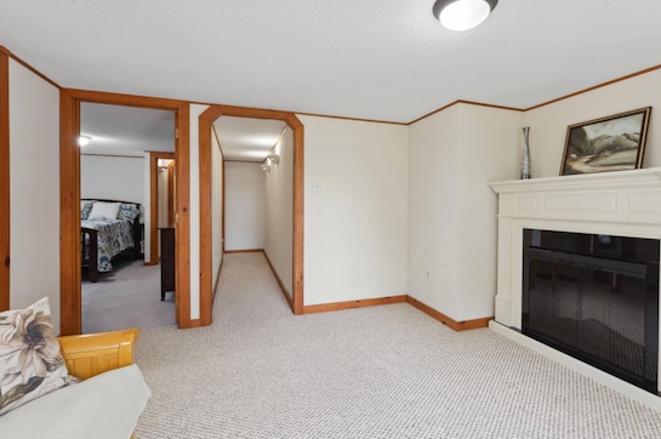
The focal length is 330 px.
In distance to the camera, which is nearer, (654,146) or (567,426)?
(567,426)

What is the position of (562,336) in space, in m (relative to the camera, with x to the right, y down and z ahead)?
(1.87, 0.94, 2.53)

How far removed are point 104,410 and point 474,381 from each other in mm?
2087

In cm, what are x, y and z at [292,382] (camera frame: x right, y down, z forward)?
(-24, 111, 227)

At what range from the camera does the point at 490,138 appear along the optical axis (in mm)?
3080

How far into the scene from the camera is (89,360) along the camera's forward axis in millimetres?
1585

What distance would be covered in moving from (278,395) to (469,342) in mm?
1708

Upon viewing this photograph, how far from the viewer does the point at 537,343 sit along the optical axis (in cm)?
261

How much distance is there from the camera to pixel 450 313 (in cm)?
314

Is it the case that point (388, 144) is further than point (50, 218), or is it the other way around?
point (388, 144)

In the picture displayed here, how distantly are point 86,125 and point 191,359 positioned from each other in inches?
144

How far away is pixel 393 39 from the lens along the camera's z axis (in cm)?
187

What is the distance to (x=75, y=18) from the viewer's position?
71.2 inches

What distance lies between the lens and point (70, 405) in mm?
1289

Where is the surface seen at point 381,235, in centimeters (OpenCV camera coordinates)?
(62, 19, 387)

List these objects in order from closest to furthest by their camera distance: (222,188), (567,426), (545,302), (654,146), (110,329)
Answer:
(567,426) < (654,146) < (545,302) < (110,329) < (222,188)

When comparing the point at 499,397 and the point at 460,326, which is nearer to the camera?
the point at 499,397

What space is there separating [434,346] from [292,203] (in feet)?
6.72

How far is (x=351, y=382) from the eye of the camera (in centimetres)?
225

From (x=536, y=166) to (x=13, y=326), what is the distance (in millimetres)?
3810

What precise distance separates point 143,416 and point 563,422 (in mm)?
2346

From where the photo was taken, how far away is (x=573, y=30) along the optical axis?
5.63 feet

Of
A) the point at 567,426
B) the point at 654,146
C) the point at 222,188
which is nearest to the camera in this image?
the point at 567,426
